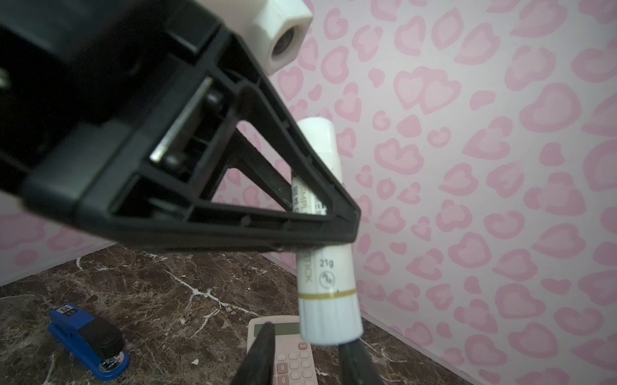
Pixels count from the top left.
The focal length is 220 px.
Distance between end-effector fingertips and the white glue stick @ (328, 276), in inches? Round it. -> 1 inch
